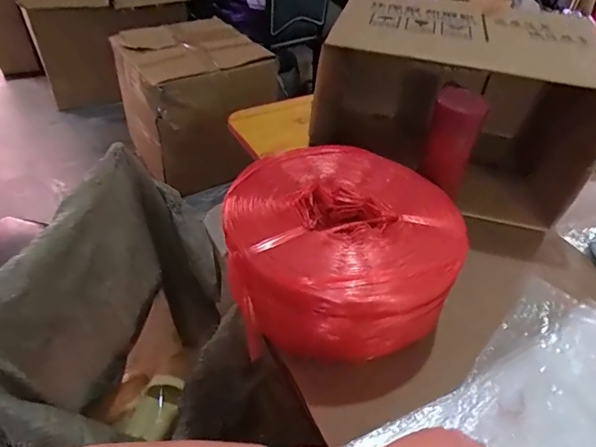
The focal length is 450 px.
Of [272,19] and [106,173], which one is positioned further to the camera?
[272,19]

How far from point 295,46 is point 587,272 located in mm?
1690

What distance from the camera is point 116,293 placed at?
833 mm

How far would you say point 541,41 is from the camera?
694mm

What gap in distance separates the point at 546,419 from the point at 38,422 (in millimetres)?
548

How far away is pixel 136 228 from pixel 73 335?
23.6 cm

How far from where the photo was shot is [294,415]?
605 millimetres

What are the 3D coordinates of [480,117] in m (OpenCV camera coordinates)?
(0.236, -0.138, 0.584)

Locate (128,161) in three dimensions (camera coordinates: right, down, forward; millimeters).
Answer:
(-294, -108, 780)

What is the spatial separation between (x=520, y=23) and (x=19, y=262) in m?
0.828

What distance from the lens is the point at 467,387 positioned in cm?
47.6

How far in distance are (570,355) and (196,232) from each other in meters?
0.688

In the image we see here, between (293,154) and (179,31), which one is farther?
(179,31)

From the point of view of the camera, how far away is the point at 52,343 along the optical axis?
0.698m

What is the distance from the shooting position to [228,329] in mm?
619

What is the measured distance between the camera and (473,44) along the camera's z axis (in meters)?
0.672

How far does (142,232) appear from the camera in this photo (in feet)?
2.973

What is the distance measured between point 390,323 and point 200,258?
1.887 feet

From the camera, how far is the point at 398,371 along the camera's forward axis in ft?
1.759

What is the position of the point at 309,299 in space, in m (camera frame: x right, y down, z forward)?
(0.012, 0.080, 0.474)

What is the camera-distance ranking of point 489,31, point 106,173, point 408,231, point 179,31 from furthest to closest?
point 179,31 → point 106,173 → point 489,31 → point 408,231

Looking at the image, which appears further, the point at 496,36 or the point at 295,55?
the point at 295,55

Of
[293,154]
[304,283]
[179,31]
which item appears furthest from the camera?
[179,31]
